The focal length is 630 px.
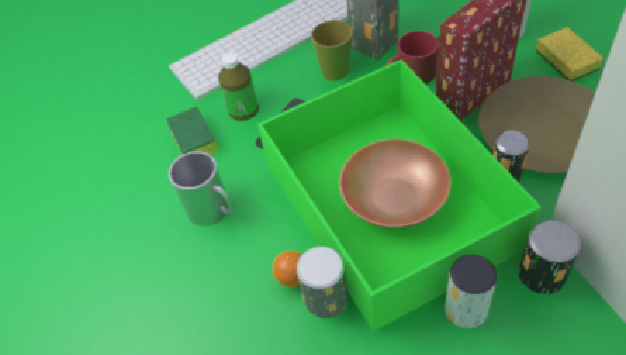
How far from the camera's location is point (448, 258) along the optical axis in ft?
3.080

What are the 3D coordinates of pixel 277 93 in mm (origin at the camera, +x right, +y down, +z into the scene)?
(-75, -177, 1356)

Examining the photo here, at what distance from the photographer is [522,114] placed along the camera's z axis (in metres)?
1.242

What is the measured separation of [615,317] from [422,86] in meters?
0.501

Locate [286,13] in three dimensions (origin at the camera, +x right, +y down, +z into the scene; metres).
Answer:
(-0.062, -0.380, 1.494)

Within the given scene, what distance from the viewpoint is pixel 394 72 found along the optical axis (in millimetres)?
1213

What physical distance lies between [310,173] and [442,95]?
29.6 centimetres

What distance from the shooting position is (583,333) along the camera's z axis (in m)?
0.961

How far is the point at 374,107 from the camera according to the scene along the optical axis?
125.6 cm

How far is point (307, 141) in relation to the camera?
1.229 m

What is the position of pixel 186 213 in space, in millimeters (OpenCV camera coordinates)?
(-232, 66, 1156)

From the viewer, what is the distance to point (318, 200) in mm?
1166

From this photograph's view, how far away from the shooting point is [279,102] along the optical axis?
52.75 inches

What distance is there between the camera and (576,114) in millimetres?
1227
